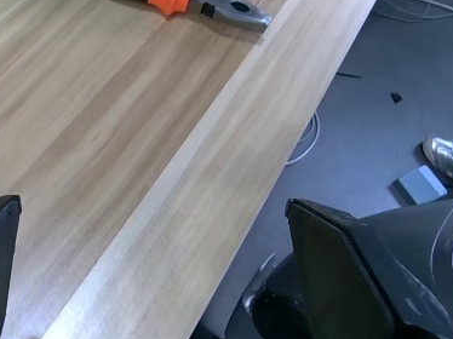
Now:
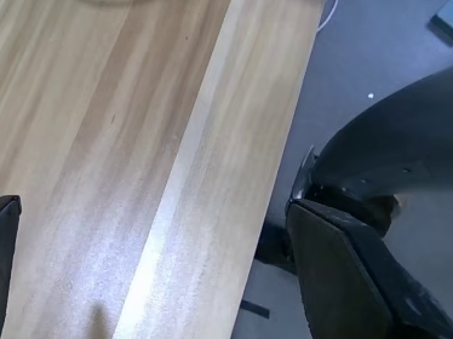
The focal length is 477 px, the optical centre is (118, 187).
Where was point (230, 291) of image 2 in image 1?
out of view
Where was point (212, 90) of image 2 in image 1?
[199, 141]
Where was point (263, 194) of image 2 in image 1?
[225, 254]
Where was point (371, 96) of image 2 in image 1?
hidden
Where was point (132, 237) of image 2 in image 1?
[79, 259]
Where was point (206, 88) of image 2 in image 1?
[194, 139]
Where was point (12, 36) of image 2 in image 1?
[18, 36]
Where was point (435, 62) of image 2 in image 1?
hidden
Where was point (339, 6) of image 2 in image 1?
[316, 146]
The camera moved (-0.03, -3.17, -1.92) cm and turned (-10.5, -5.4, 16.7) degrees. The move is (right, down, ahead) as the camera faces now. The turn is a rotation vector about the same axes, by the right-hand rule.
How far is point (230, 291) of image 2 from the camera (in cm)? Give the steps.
Same point in image 1: out of view, so can't triangulate
Estimated depth: about 22.7 cm
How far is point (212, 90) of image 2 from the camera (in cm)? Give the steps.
Same point in image 1: (199, 141)
Lens distortion: small
With the camera's turn undone = (199, 141) rotated by (10.5, 5.4, -16.7) degrees = (219, 20)
Shift in y = 20 - 90 = -70 px
Pixels from centre = 20 - 187 = -167 px
Depth = (focal length * move down - pixels from centre * move ahead) / shift = (477 * (-3.17) - (-167) * (-1.92)) / (-70) = (-1512.09 - 320.64) / (-70) = -1832.73 / (-70) = 26.2 cm
